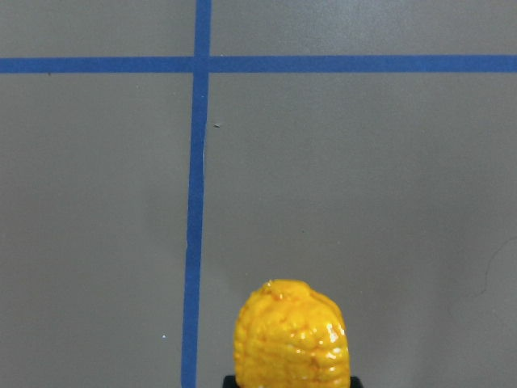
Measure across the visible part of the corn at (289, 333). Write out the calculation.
True size ≈ 4.3 cm
Endpoints: (234, 333), (344, 333)
Size in the image = 344 − 234 = 110 px
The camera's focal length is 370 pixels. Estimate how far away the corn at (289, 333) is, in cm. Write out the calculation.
Distance = focal length × true size ÷ size in the image = 370 × 4.3 ÷ 110 = 14.5 cm
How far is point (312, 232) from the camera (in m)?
0.230
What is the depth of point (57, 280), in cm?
24.9
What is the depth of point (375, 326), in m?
0.227
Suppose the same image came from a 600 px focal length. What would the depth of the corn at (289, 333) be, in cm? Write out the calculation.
Distance = focal length × true size ÷ size in the image = 600 × 4.3 ÷ 110 = 23.5 cm
